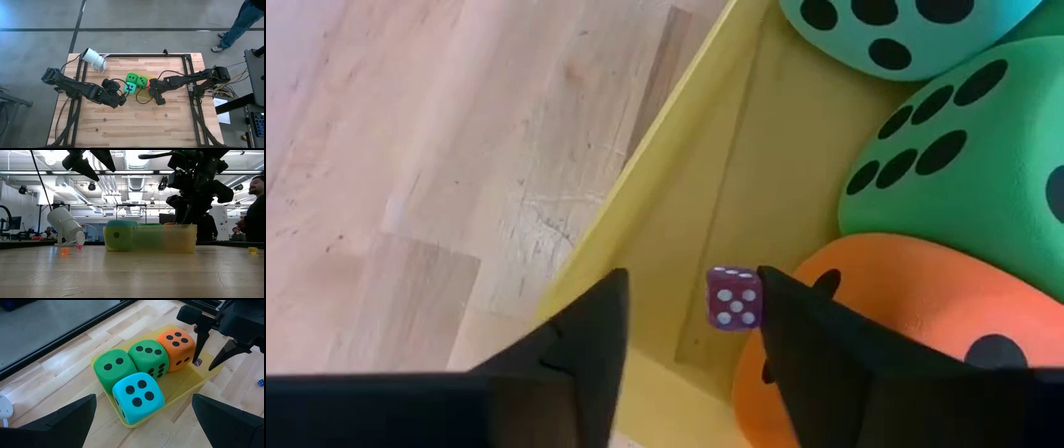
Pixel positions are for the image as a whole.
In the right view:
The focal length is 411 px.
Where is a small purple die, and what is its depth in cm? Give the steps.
Location: (734, 300)
Endpoints: (734, 266), (734, 329)
Apparent size = 329 - 266 = 63 px
True size: about 1.6 cm
Depth = focal length * true size / apparent size = 411 * 1.6 / 63 = 10.4 cm
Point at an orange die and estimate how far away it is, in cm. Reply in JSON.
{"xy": [914, 310], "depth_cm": 10.2}
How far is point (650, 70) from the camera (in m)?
0.185
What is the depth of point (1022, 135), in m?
0.109
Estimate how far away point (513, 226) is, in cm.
17.0
